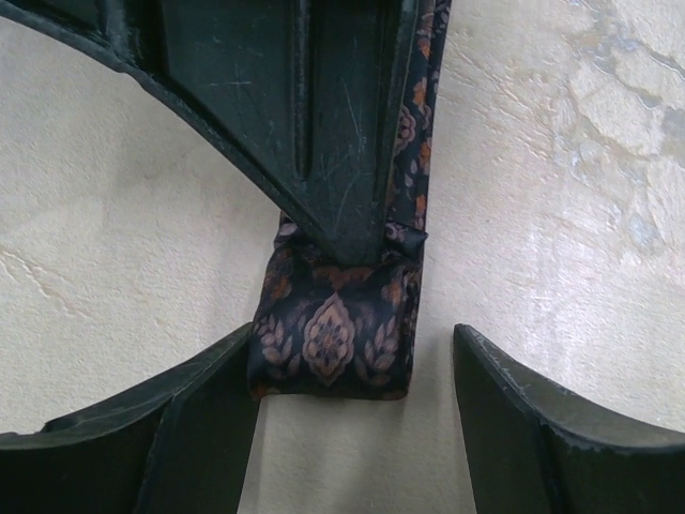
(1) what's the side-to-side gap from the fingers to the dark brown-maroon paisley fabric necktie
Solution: The lateral move that lines the hand up with the dark brown-maroon paisley fabric necktie is 0.6 centimeters to the left.
